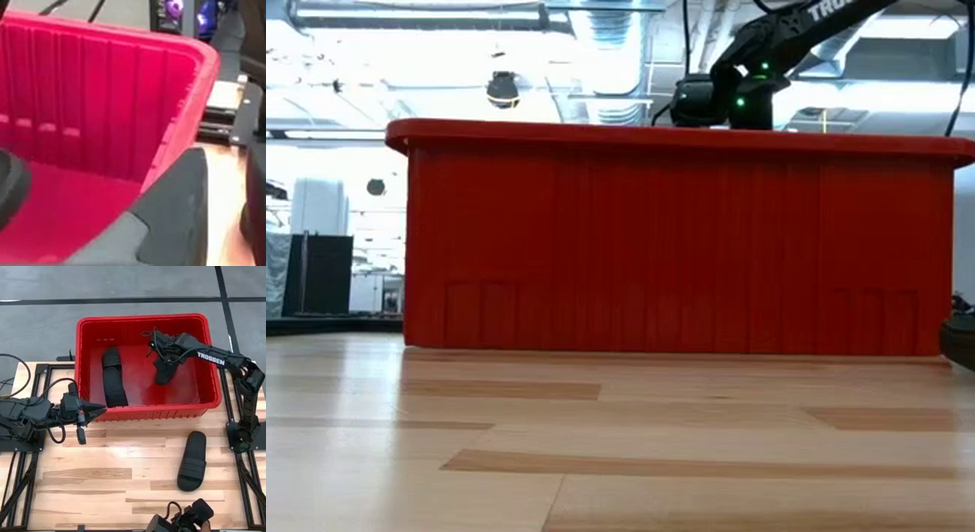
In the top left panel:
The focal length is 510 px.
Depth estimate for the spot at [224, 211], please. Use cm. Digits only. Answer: 63
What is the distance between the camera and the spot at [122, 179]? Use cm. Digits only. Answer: 66
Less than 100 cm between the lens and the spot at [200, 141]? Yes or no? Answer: yes
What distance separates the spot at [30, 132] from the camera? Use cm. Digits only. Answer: 67
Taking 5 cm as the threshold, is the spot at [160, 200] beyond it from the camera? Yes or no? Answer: yes
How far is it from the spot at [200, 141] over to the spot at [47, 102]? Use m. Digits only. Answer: 0.24
